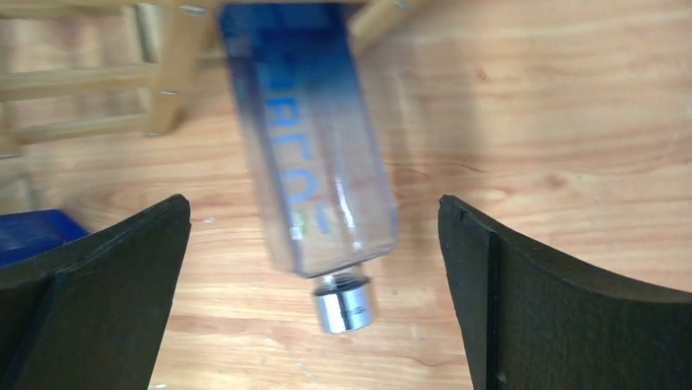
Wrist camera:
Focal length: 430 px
Robot, how far are your fingertips from the bottle at pixel (326, 209)?
=> Around 7.5 cm.
